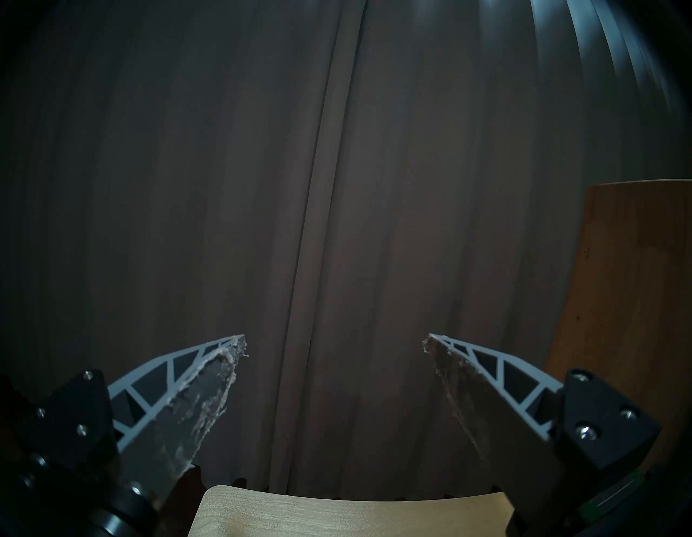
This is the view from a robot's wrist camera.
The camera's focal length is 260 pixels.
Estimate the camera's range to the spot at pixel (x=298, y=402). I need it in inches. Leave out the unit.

32.2

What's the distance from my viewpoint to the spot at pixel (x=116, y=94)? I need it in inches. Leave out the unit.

26.0

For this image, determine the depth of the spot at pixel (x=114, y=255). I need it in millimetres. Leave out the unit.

725

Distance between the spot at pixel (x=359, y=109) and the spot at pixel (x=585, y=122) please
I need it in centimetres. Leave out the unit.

83.7

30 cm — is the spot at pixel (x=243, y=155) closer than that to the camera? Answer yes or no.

No

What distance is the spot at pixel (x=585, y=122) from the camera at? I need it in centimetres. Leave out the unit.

75.1

